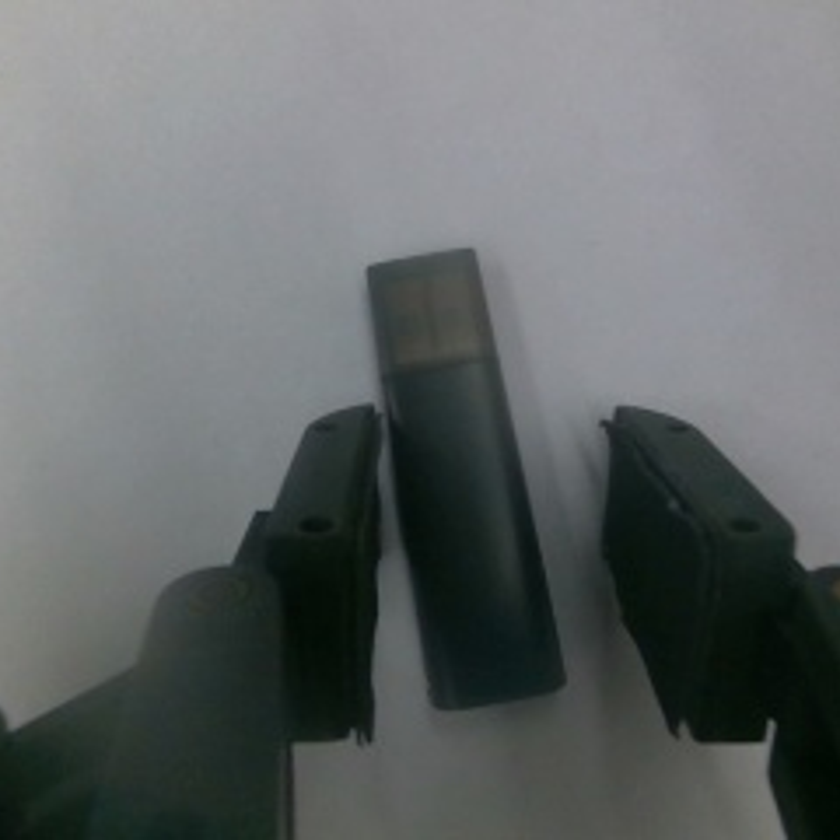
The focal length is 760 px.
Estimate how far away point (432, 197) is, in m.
0.114
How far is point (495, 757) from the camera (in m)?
0.108
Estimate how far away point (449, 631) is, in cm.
10.2
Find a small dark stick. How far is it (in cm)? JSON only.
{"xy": [467, 491], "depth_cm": 10.3}
